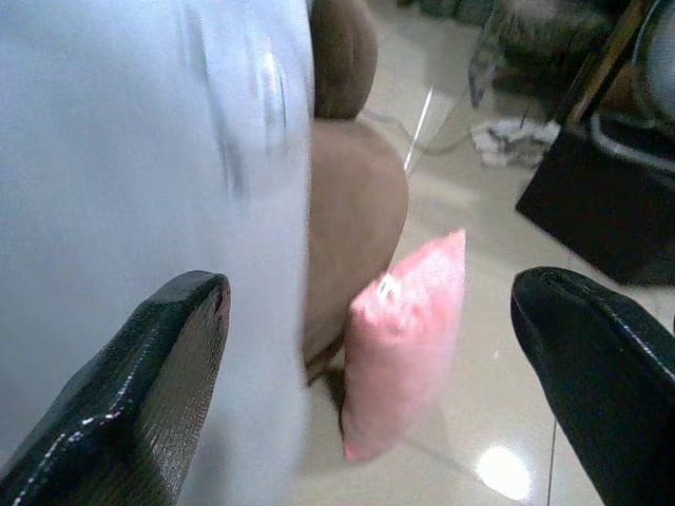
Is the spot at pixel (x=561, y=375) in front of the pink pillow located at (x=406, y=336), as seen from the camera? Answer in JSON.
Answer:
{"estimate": true}
